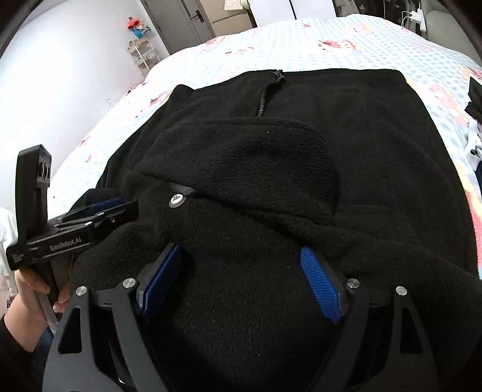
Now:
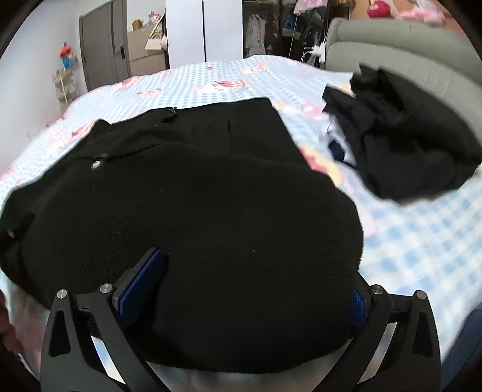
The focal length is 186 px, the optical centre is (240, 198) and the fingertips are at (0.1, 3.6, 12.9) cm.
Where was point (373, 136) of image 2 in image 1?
out of view
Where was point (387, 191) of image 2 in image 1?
out of view
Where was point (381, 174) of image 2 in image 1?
out of view
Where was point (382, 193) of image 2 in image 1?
out of view
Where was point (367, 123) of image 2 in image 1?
out of view
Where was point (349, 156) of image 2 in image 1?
out of view
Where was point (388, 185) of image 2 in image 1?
out of view
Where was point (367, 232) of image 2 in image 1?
out of view
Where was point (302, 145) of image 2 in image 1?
[454, 156]
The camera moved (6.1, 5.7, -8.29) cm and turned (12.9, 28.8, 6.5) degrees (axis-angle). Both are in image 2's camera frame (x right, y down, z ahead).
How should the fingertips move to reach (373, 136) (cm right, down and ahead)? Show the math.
In image 1: out of view, so can't triangulate
Depth by eye ≈ 20.6 cm
Right of the camera ≈ 19.1 cm
Down from the camera ≈ -9.0 cm
From the fingertips = (right, down, depth) − fingertips = (19.1, -9.0, 20.6) − (0.1, 3.6, 12.9) = (19.0, -12.6, 7.7) cm
Between the fingers? no
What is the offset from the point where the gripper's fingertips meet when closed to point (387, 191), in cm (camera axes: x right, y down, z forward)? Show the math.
In image 1: out of view, so can't triangulate
Depth by eye ≈ 18.5 cm
Right of the camera ≈ 19.1 cm
Down from the camera ≈ -0.8 cm
From the fingertips = (right, down, depth) − fingertips = (19.1, -0.8, 18.5) − (0.1, 3.6, 12.9) = (19.0, -4.4, 5.6) cm
Between the fingers? no
